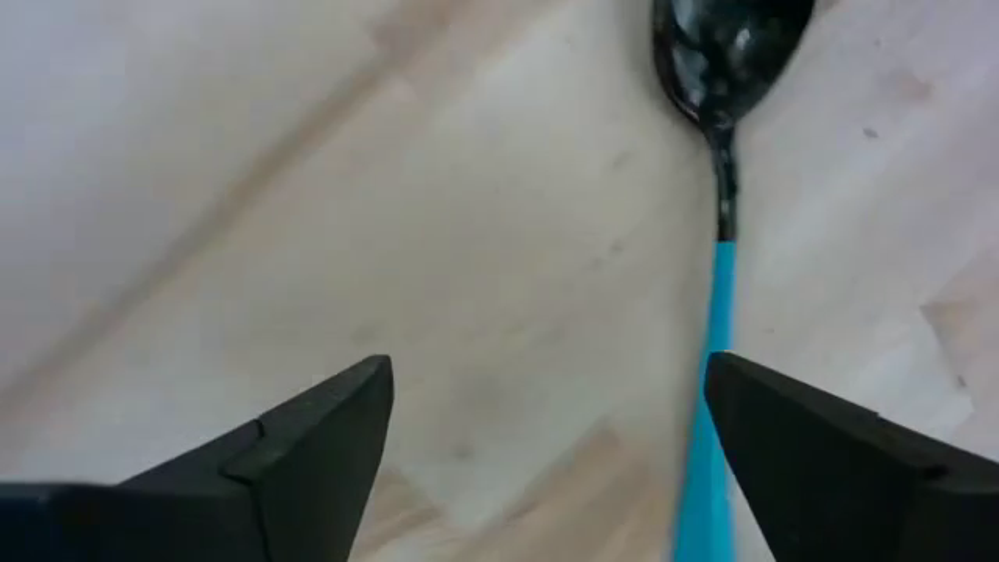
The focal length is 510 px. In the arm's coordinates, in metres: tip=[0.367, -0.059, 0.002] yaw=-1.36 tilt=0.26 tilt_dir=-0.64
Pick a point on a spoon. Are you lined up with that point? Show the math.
Spoon: pixel (723, 39)
Going straight down, the gripper lands at: (529, 348)
Offset right in the picture ≈ 0.043 m
Offset up in the picture ≈ 0.073 m
Picture right, in the arm's axes = (cos(yaw), sin(yaw)) = (cos(-1.36), sin(-1.36)) = (0.209, -0.978)
Picture up, in the arm's axes = (-sin(yaw), cos(yaw)) = (0.978, 0.209)
Move = offset right * picture right + offset up * picture up = 0.043 * (0.209, -0.978) + 0.073 * (0.978, 0.209) = (0.080, -0.027) m
New position = tip + move = (0.367, -0.059) + (0.080, -0.027) = (0.447, -0.086) m
Length of the move = sqrt(0.080^2 + (-0.027)^2) = 0.084 m
Lined up (within 0.02 m)? 0.084 >= 0.02, so no
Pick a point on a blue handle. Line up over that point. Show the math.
Blue handle: pixel (706, 514)
Going straight down, the gripper lands at: (529, 348)
Offset right in the picture ≈ 0.052 m
Offset up in the picture ≈ -0.053 m
Picture right, in the arm's axes = (cos(yaw), sin(yaw)) = (cos(-1.36), sin(-1.36)) = (0.209, -0.978)
Picture up, in the arm's axes = (-sin(yaw), cos(yaw)) = (0.978, 0.209)
Move = offset right * picture right + offset up * picture up = 0.052 * (0.209, -0.978) + (-0.053) * (0.978, 0.209) = (-0.041, -0.062) m
New position = tip + move = (0.367, -0.059) + (-0.041, -0.062) = (0.326, -0.121) m
Length of the move = sqrt((-0.041)^2 + (-0.062)^2) = 0.074 m
Already lined up (within 0.02 m)? 0.074 >= 0.02, so no
